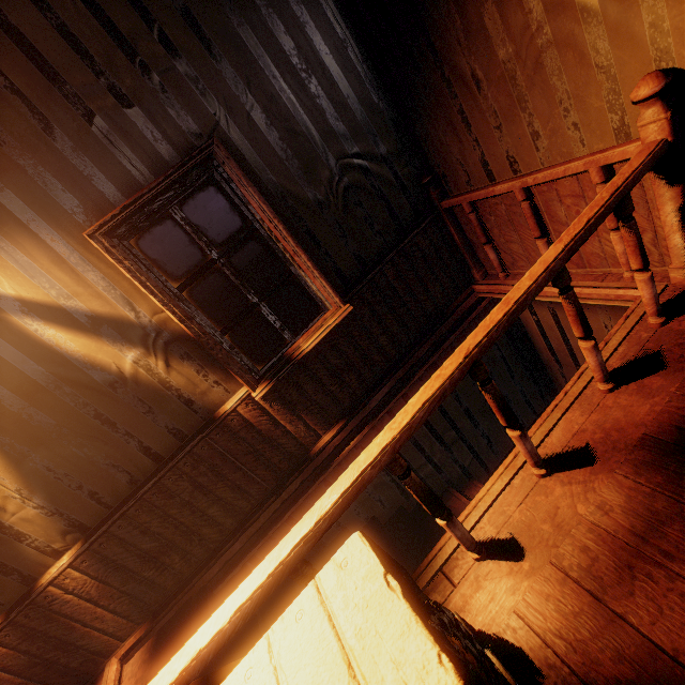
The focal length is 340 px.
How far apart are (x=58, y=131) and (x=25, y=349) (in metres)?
1.32

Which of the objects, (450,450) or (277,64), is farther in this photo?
(450,450)

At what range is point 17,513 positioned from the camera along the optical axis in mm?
2256

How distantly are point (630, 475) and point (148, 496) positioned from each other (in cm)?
294

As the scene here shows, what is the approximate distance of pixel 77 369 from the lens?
2.25 m

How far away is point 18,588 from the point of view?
2330mm

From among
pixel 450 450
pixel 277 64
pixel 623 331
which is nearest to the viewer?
pixel 623 331

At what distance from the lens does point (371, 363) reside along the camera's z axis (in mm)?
3117

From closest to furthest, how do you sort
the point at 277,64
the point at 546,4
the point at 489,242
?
the point at 546,4 → the point at 277,64 → the point at 489,242

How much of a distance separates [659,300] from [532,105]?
54.7 inches

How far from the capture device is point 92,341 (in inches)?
89.0

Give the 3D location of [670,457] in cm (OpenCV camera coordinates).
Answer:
(139, 49, 146)

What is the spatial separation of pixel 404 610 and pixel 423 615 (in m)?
0.05

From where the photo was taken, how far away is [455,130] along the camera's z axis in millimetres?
2566

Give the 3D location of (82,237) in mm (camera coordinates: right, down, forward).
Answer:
(-1625, -660, 2145)

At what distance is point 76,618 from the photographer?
8.12 ft

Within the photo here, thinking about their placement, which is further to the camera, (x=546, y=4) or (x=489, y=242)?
(x=489, y=242)

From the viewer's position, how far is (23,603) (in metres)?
2.32

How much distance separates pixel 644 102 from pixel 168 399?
126 inches

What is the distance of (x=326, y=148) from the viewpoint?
2.66 meters

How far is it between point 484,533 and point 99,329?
259cm

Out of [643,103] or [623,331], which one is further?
[623,331]

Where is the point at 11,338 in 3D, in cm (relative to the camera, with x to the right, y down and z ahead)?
(-202, -2, 209)
